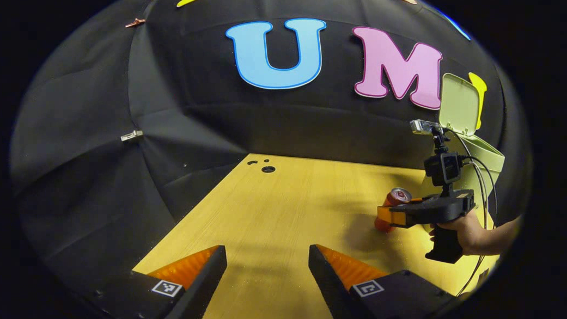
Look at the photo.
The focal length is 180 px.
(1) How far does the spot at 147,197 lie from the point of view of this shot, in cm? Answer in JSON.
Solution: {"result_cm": 57.4}
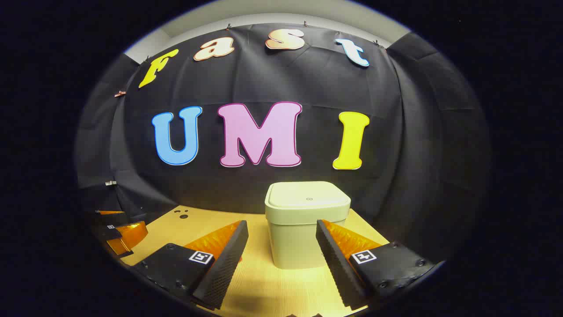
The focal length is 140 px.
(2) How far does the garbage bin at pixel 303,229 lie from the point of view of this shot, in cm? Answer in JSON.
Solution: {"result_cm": 26.1}
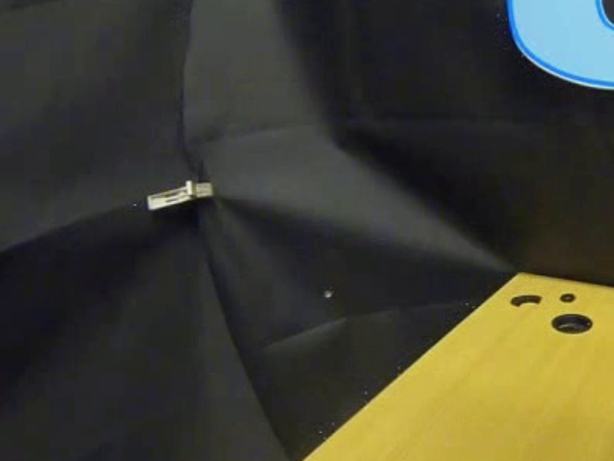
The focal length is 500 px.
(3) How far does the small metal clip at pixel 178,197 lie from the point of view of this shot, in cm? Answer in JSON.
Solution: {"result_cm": 71.9}
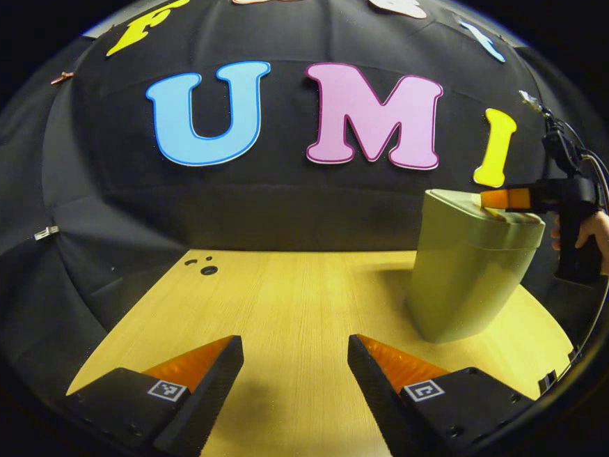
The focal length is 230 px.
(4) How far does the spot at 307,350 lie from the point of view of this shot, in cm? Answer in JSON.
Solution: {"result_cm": 35.1}
